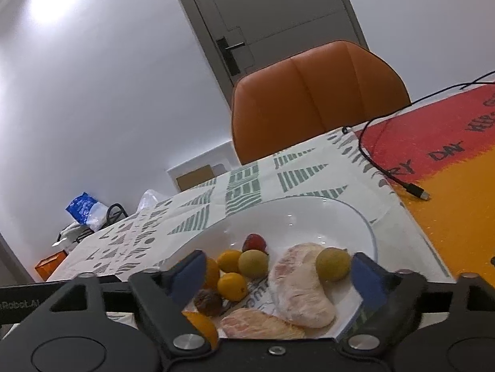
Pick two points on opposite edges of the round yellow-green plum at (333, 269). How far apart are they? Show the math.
Real size ~ 2.5 cm
Edges: (333, 247), (333, 283)
Apparent size = 283 - 247 = 36 px
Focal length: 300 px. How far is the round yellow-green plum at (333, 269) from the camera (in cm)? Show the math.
Distance from the camera = focal length * real size / apparent size = 300 * 2.5 / 36 = 20.8 cm
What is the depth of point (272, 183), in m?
0.424
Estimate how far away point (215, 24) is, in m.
1.469
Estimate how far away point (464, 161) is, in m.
0.286
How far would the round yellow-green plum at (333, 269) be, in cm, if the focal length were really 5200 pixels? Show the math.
Distance from the camera = focal length * real size / apparent size = 5200 * 2.5 / 36 = 361.1 cm
